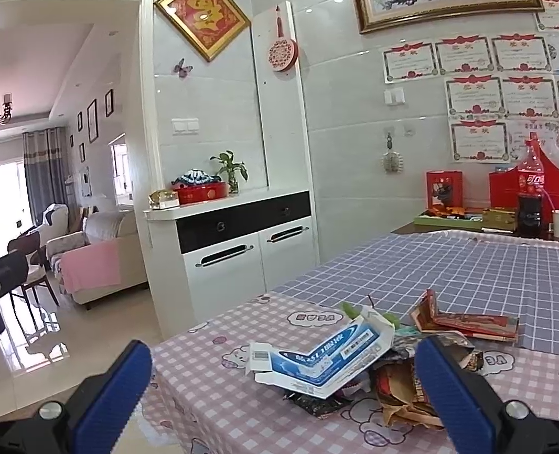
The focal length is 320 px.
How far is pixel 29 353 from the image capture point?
1.717 meters

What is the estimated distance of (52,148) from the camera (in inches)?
193.76

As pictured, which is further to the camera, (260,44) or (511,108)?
(260,44)

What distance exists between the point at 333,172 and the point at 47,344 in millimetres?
2393

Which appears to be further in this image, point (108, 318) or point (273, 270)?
point (108, 318)

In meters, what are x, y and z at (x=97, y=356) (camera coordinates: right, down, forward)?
(-1.194, 0.820, 1.740)

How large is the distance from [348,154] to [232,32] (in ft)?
3.649

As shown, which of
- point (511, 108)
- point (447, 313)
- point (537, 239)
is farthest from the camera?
point (511, 108)

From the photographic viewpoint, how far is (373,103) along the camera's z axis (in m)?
1.539

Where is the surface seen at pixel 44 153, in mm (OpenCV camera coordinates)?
(-4440, -1482, 4821)

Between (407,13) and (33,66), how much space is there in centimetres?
385.6

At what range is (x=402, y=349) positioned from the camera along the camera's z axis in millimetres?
292

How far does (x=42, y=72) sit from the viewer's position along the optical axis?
112.51 inches

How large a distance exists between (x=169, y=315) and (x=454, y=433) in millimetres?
1662

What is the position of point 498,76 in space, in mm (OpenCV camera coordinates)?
(960, -688, 1071)

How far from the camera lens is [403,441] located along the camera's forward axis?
0.246 m

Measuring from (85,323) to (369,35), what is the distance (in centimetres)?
288.2

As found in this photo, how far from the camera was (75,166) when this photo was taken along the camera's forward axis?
4704 millimetres

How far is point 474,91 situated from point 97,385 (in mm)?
1588

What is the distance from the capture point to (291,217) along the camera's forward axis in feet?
5.861

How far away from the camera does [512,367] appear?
30.6cm

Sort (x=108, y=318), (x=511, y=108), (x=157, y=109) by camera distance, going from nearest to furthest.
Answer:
(x=511, y=108) → (x=157, y=109) → (x=108, y=318)

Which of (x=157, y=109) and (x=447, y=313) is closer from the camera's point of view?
(x=447, y=313)
